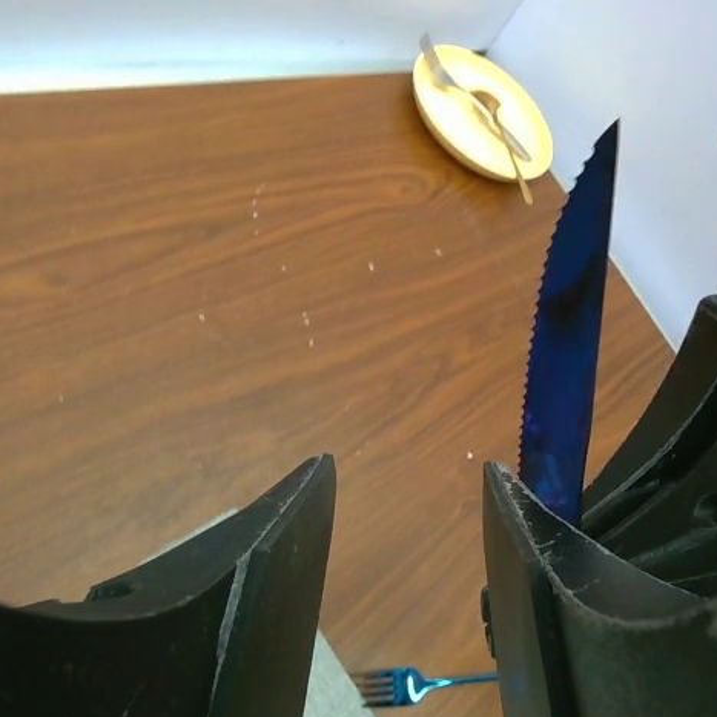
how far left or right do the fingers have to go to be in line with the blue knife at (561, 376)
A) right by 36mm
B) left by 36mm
A
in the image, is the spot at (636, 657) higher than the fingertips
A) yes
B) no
B
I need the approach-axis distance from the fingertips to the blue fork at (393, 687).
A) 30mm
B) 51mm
A
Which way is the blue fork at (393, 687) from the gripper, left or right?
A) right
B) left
B
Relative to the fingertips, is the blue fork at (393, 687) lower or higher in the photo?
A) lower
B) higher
A
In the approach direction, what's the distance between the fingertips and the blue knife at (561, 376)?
11mm
